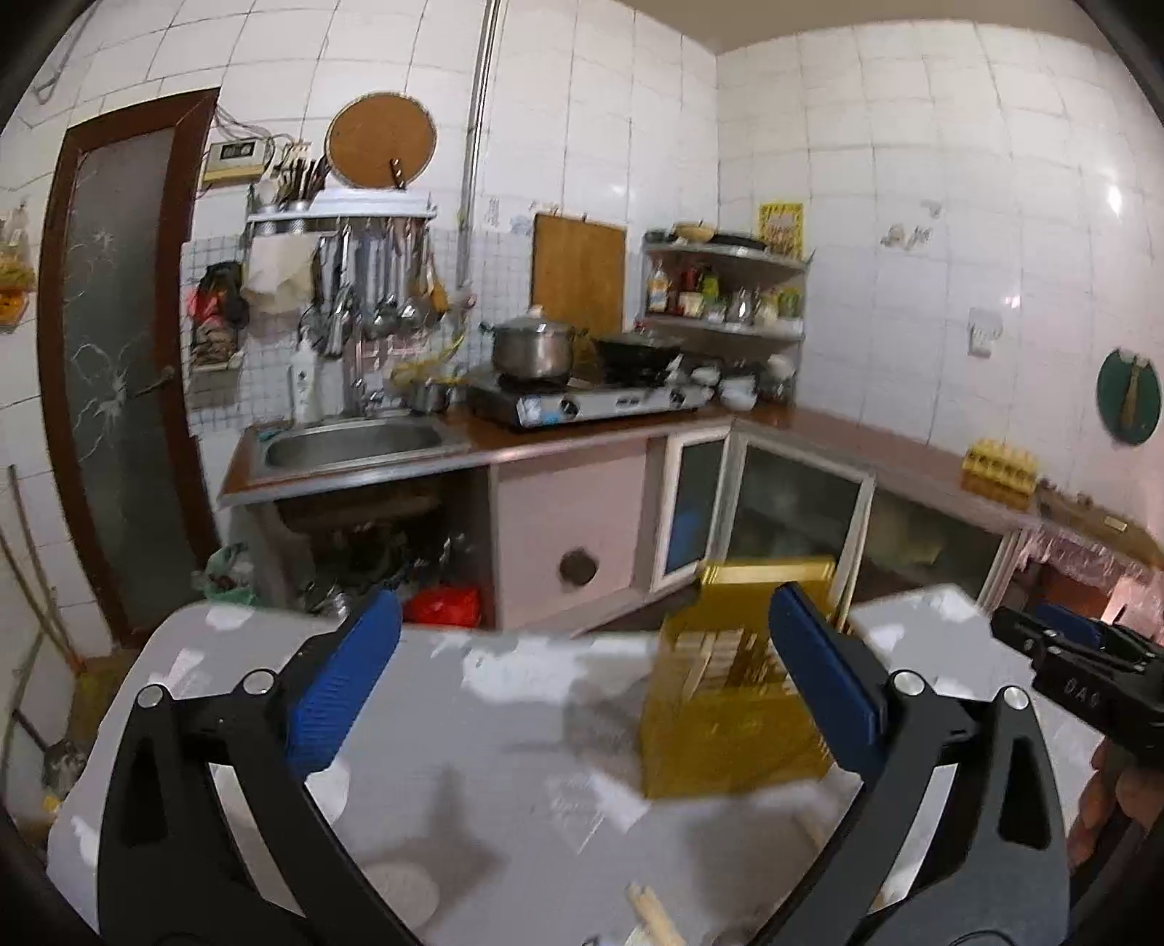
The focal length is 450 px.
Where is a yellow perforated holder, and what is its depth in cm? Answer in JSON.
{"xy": [727, 698], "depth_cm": 22.1}
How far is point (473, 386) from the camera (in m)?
1.34
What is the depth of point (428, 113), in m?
1.09
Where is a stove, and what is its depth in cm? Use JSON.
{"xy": [582, 401], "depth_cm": 120.3}
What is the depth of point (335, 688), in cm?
7.2
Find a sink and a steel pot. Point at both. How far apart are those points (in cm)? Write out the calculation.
Sink: at (349, 444), depth ≈ 102.2 cm
Steel pot: at (535, 346), depth ≈ 121.4 cm
Difference across the image ≈ 53.0 cm
Depth difference = 121.4 - 102.2 = 19.2 cm
Total distance = √(difference across the image² + depth difference²) = √(53.0² + 19.2²) = 56.4 cm
